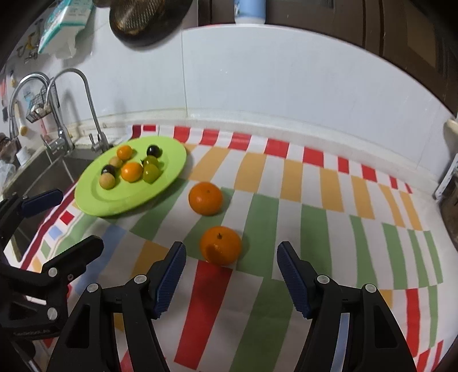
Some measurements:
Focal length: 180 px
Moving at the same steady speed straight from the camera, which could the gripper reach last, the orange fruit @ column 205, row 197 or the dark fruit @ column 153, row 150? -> The dark fruit
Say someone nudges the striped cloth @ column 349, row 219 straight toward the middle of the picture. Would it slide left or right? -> Left
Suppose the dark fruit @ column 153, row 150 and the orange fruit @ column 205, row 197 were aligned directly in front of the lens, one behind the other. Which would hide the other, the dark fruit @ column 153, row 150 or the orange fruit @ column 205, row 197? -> The orange fruit
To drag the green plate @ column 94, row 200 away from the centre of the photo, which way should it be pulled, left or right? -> Left
